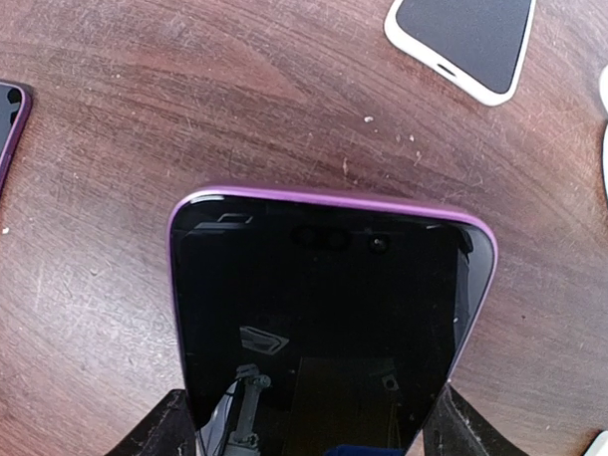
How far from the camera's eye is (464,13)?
0.460 ft

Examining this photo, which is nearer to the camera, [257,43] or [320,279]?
[320,279]

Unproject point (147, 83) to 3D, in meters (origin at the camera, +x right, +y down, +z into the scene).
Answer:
(-0.071, -0.065, 0.132)

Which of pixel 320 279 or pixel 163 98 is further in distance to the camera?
pixel 163 98

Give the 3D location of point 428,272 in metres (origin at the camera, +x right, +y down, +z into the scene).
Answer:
(0.030, 0.011, 0.079)

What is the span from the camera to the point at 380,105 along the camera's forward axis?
0.470 ft

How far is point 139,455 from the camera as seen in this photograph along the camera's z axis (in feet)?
0.187

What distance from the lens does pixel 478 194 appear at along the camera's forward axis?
0.147m

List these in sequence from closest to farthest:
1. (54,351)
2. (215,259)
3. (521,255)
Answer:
(215,259)
(54,351)
(521,255)

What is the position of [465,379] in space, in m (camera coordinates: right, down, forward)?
(0.079, 0.074, 0.141)

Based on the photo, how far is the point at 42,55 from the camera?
0.126 meters

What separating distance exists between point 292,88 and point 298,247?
90mm

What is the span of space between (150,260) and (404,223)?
10.2 centimetres

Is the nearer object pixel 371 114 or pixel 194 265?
pixel 194 265

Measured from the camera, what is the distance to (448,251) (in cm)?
7.8

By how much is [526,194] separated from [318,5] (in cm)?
14.4

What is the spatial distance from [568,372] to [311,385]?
0.587ft

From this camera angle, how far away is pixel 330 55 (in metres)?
0.142

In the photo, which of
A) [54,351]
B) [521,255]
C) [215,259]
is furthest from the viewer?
[521,255]

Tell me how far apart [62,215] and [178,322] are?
0.092 meters

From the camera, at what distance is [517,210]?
0.149 metres

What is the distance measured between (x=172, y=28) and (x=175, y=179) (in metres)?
0.077

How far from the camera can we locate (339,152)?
140 millimetres
